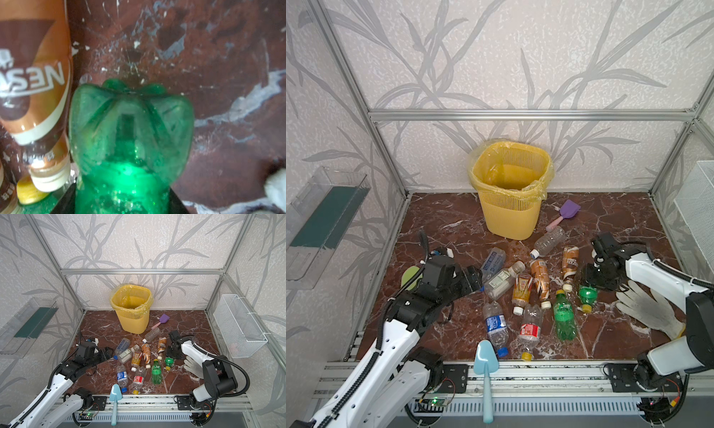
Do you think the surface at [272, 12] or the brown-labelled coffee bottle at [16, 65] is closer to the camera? brown-labelled coffee bottle at [16, 65]
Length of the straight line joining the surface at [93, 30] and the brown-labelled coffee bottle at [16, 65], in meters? 0.06
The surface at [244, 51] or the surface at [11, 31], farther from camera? surface at [244, 51]
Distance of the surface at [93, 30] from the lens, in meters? 0.10
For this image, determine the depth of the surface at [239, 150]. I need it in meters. 0.12
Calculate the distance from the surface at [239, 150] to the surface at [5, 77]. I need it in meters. 0.15
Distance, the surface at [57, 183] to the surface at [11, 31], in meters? 0.10
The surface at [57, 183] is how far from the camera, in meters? 0.11
